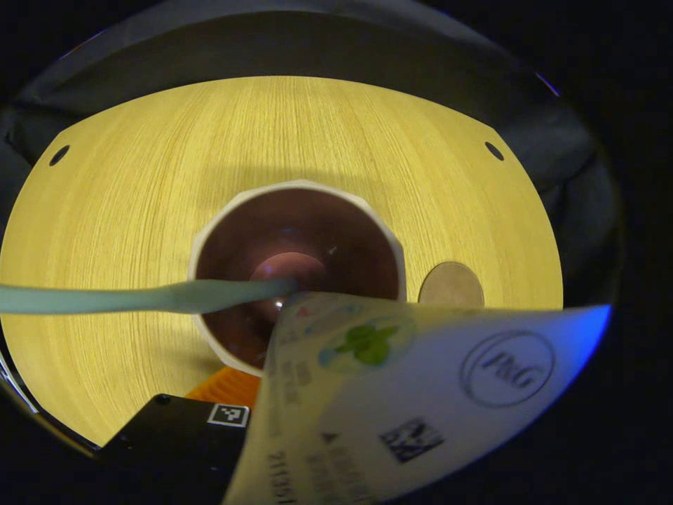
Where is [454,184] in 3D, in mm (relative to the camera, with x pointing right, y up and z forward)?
(214, 133, 341)

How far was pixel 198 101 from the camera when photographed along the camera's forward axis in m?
0.253

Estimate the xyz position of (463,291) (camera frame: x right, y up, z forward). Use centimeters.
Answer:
(17.2, -5.5, 26.0)

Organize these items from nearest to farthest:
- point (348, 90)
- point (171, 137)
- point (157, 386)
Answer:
point (157, 386), point (171, 137), point (348, 90)

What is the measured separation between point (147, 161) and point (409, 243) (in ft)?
1.240

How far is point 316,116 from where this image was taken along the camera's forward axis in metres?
0.299

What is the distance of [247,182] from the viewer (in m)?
0.237

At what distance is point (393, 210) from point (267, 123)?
230 millimetres

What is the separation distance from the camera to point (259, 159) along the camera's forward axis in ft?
0.825

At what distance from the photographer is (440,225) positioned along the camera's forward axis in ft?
0.963

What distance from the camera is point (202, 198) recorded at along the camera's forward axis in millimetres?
220

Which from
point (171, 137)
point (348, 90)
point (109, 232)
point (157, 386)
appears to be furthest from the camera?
point (348, 90)

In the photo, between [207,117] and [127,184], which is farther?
[207,117]

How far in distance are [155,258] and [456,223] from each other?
403 mm

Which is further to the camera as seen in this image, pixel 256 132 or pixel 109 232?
pixel 256 132

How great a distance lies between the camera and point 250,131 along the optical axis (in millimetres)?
260

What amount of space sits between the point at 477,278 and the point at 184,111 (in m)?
0.552

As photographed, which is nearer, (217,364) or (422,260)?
(217,364)

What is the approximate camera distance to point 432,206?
0.301 meters

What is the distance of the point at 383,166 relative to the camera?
299 millimetres

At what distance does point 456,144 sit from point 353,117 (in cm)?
25.4

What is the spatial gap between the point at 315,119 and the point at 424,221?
0.238m

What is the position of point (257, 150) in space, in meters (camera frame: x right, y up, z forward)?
(-0.097, 0.155, 0.255)
